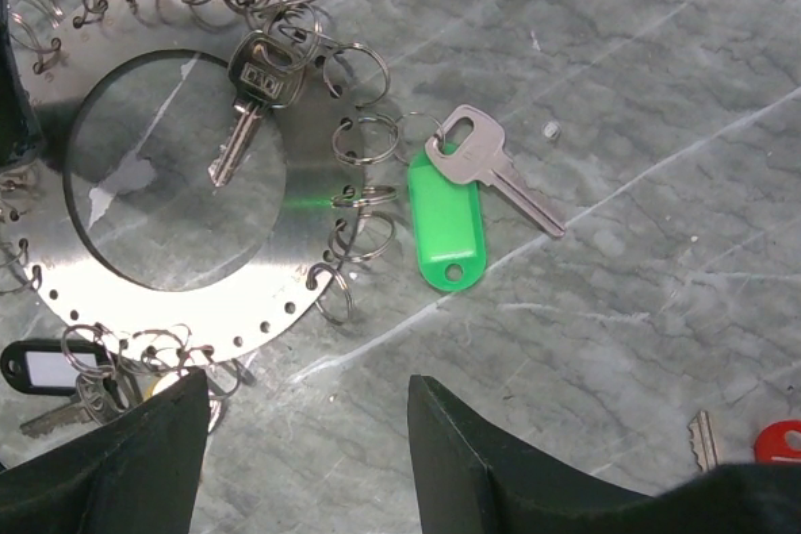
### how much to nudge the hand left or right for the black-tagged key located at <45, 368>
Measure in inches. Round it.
Left 4 inches

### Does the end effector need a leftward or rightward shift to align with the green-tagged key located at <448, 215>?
Right

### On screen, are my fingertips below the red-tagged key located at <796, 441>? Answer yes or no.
No

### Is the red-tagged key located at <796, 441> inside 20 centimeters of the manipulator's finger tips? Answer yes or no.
Yes

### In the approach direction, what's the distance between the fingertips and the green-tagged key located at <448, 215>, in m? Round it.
About 0.07 meters

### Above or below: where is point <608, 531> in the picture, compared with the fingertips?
Below

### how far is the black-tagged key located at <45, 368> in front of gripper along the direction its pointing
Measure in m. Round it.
About 0.05 meters

